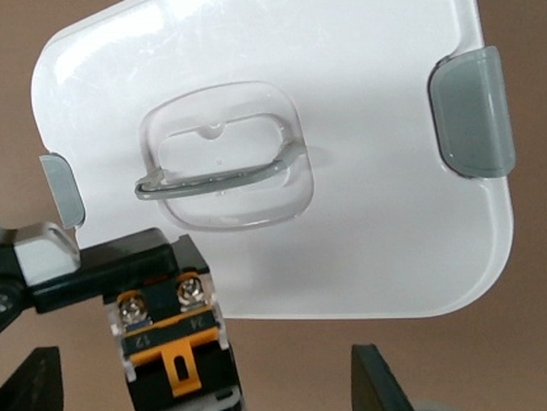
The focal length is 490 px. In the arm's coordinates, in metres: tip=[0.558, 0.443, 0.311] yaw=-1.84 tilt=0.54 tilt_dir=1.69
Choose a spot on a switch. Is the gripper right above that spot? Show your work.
Switch: pixel (174, 351)
Going straight down, the gripper lands at: (345, 201)
Offset right in the image ≈ -0.042 m
Offset up in the image ≈ -0.040 m
Image right, in the arm's axes = (cos(yaw), sin(yaw)) = (cos(-1.84), sin(-1.84)) = (-0.266, -0.964)
Image up, in the arm's axes = (-sin(yaw), cos(yaw)) = (0.964, -0.266)
Move = offset right × image right + offset up × image up = -0.042 × (-0.266, -0.964) + (-0.040) × (0.964, -0.266) = (-0.027, 0.051) m
Target = tip + move = (0.558, 0.443) + (-0.027, 0.051) = (0.531, 0.494) m
Distance to move = √((-0.027)² + 0.051²) = 0.058 m
Lined up (within 0.02 m)? 0.058 ≥ 0.02, so no
